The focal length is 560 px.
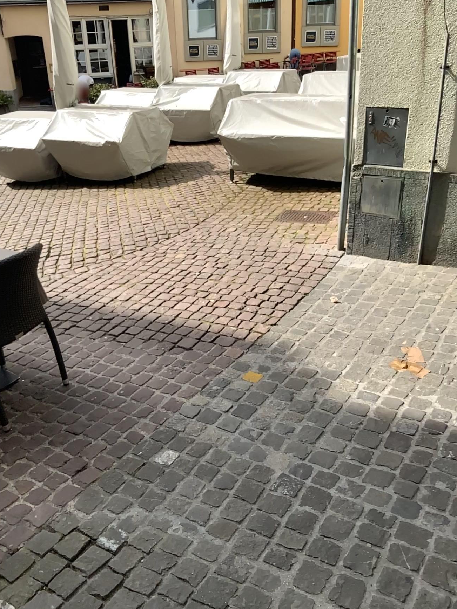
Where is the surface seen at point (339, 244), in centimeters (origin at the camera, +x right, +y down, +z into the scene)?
(88, -48, 443)

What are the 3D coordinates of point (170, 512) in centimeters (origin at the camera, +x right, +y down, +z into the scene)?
(-21, 77, 212)

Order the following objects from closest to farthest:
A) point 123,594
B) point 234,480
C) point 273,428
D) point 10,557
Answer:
point 123,594
point 10,557
point 234,480
point 273,428

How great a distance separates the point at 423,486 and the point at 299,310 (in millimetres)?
1663

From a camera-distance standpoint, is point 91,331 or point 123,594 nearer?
point 123,594

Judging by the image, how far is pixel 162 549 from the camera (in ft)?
6.41

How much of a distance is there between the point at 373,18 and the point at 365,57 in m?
0.24

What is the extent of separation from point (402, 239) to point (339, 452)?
2.18 meters

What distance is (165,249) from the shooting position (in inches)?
193

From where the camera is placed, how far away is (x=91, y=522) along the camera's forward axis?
6.86ft

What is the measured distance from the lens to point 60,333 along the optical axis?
11.8ft

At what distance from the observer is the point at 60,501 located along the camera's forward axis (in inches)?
86.6

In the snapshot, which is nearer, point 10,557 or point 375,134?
point 10,557

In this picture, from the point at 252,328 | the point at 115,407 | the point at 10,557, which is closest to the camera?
the point at 10,557

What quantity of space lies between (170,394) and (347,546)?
124cm

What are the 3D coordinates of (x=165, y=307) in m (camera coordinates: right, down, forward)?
(-0.43, 0.02, 3.86)

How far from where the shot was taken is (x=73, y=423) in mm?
2691

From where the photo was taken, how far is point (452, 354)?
300cm

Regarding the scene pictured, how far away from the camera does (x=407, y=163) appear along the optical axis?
3.84 meters

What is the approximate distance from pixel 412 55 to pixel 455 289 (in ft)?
5.07

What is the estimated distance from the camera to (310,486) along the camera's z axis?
2.20 m

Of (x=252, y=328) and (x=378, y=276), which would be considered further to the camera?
(x=378, y=276)

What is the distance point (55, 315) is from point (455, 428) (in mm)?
2605
